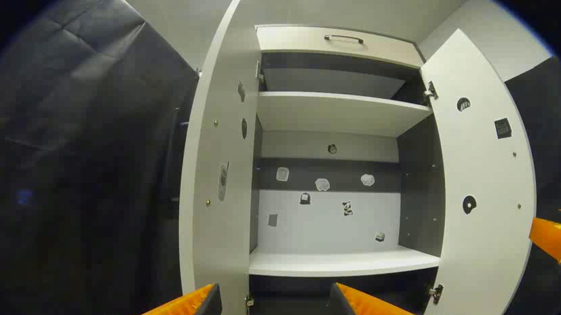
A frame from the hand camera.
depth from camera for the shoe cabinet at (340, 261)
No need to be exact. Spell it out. forty-six centimetres
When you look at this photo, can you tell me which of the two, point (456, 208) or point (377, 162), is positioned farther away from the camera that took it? point (377, 162)
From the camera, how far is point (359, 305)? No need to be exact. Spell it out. nine centimetres
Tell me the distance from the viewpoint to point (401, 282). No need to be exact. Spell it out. forty-nine centimetres
